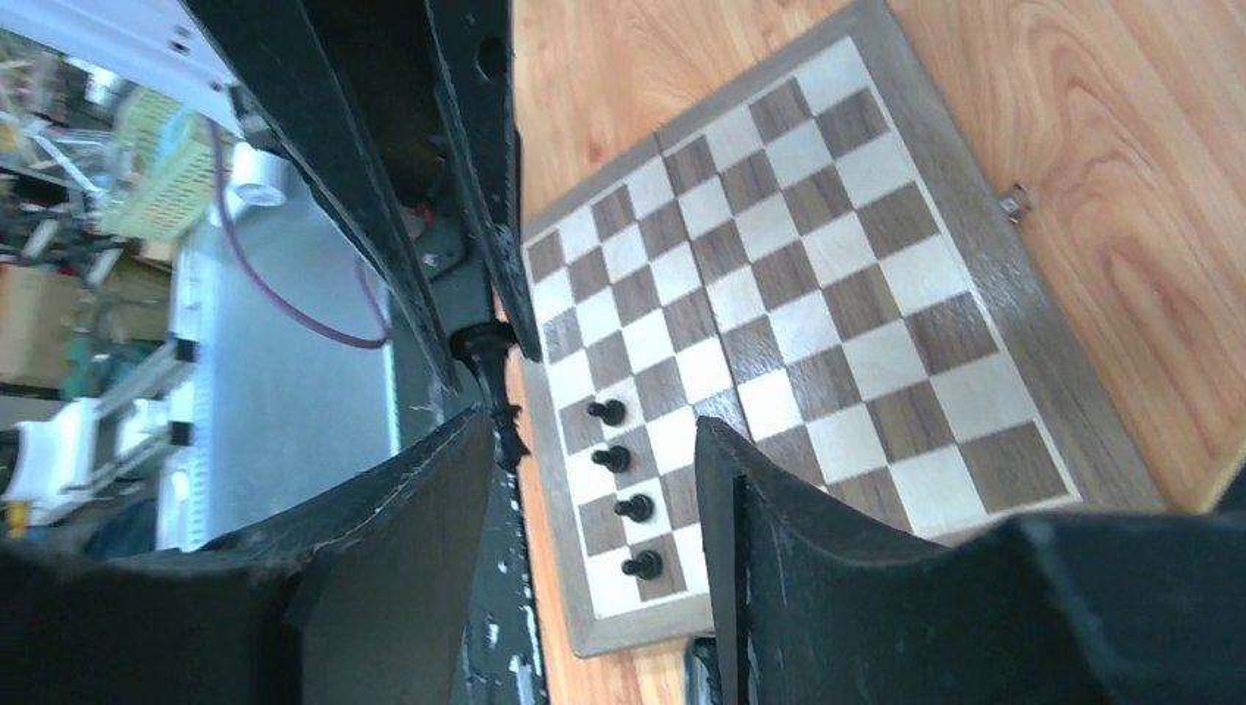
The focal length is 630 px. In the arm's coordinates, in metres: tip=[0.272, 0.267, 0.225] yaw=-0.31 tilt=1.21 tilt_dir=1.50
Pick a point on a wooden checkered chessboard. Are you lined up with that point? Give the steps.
Wooden checkered chessboard: at (758, 297)
Spot straight below the gripper: (817, 472)
Error right in the picture ≈ -0.024 m
Error up in the picture ≈ 0.093 m
Picture right, in the arm's axes = (cos(yaw), sin(yaw)) = (cos(-0.31), sin(-0.31)) = (0.952, -0.305)
Picture up, in the arm's axes = (-sin(yaw), cos(yaw)) = (0.305, 0.952)
Move = error right × picture right + error up × picture up = -0.024 × (0.952, -0.305) + 0.093 × (0.305, 0.952) = (0.006, 0.096) m
Target = tip + move = (0.272, 0.267) + (0.006, 0.096) = (0.278, 0.363) m
Distance to move = √(0.006² + 0.096²) = 0.096 m
Lined up (within 0.02 m)? 0.096 ≥ 0.02, so no
